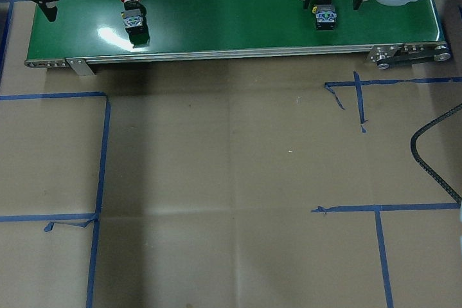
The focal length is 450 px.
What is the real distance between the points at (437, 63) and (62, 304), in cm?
80.6
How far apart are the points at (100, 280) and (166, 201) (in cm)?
16.6
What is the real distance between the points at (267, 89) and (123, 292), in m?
0.443
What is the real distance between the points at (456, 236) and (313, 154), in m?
0.268
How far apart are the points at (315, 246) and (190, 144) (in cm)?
28.2
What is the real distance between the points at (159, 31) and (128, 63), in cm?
9.8
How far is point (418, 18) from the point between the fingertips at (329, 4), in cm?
17.4
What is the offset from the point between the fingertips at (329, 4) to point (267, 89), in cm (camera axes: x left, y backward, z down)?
10.9, -5.3, 15.4
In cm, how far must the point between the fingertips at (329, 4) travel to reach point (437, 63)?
25.0
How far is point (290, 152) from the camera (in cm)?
82.6
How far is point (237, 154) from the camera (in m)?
0.830
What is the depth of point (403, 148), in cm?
81.2
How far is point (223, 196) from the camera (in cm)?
79.7
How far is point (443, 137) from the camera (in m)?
0.825
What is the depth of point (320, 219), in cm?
77.4
